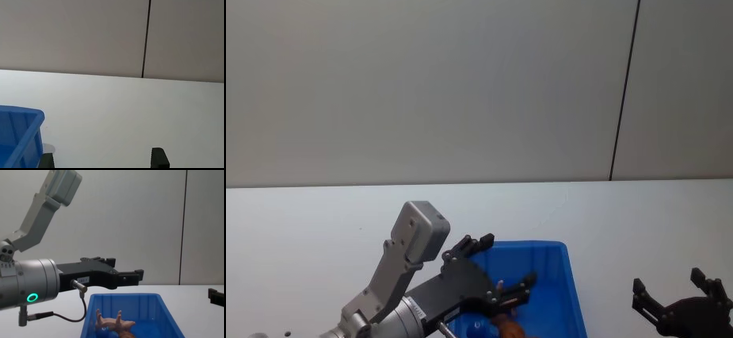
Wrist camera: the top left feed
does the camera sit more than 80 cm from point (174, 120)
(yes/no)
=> no
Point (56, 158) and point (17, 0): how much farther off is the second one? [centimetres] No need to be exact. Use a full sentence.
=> Along the viewing axis, point (17, 0) lies beyond point (56, 158) by 18 cm.
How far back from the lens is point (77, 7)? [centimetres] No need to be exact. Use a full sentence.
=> Point (77, 7) sits 52 cm from the camera.
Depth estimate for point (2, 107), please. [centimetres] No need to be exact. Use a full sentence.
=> Relative to the camera, point (2, 107) sits at a depth of 33 cm.
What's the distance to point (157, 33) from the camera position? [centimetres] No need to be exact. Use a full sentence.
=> The depth at point (157, 33) is 53 cm.
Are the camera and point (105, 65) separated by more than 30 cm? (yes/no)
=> yes
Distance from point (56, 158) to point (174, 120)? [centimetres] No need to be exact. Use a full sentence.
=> Point (174, 120) and point (56, 158) are 22 cm apart.
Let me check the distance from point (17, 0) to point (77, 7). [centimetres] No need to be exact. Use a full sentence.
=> A string stretched from point (17, 0) to point (77, 7) would measure 14 cm.
